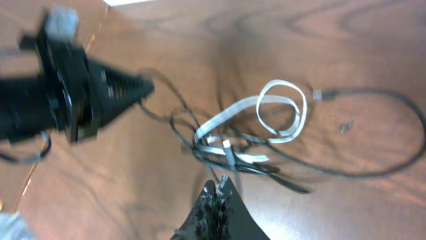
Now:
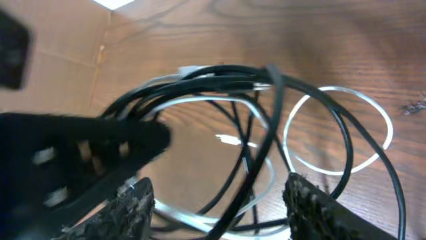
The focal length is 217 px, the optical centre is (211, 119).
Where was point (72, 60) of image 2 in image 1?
hidden
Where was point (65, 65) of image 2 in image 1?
hidden
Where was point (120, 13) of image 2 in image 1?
[119, 10]
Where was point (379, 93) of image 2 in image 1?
[326, 115]
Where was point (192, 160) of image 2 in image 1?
[169, 152]
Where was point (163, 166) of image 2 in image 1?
[140, 155]
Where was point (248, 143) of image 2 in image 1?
[223, 142]
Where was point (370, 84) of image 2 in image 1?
[321, 107]
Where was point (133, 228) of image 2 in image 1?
on the gripper
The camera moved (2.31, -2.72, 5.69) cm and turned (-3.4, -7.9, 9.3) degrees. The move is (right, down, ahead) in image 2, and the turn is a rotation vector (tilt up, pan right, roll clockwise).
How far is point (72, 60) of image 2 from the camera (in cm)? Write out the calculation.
In image 1: hidden, so can't triangulate
Estimated depth: about 72.7 cm
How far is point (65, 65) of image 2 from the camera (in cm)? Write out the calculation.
In image 1: hidden, so can't triangulate
Estimated depth: about 71.5 cm
